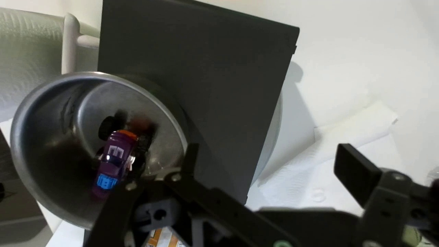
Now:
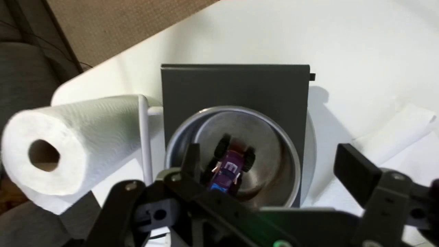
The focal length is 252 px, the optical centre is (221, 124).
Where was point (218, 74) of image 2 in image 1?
[184, 10]
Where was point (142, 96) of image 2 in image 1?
[73, 18]
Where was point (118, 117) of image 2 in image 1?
[34, 40]
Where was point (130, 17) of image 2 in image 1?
out of view
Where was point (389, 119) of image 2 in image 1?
[354, 114]
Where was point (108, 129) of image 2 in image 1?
[13, 53]
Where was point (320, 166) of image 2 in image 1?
[275, 149]
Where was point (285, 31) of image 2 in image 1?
out of view
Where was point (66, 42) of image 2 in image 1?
out of view
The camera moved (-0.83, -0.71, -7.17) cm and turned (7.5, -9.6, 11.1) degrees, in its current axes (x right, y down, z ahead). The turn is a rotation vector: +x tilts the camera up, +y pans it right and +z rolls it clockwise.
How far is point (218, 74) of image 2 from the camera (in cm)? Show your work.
Match in image 1: (184, 10)
Lens distortion: small
Corrected for the turn = (184, 10) rotated by (-7.5, 9.6, -11.1) degrees = (210, 54)
Parallax in y = 54 − 74 = -20 px
Pixels from centre = 54 − 124 = -70 px
Depth = (focal length × move down − pixels from centre × move ahead) / parallax = (252 × (-0.71) − (-70) × (-7.17)) / (-20) = (-178.92 − 501.9) / (-20) = -680.82 / (-20) = 34.0 cm
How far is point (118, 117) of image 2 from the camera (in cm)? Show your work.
Match in image 1: (34, 40)
Lens distortion: small
Corrected for the turn = (34, 40) rotated by (-7.5, 9.6, -11.1) degrees = (88, 110)
Parallax in x = 88 − 118 = -30 px
Pixels from centre = 88 − 221 = -133 px
Depth = (focal length × move right − pixels from centre × move ahead) / parallax = (252 × (-0.83) − (-133) × (-7.17)) / (-30) = (-209.16 − 953.61) / (-30) = -1162.77 / (-30) = 38.8 cm
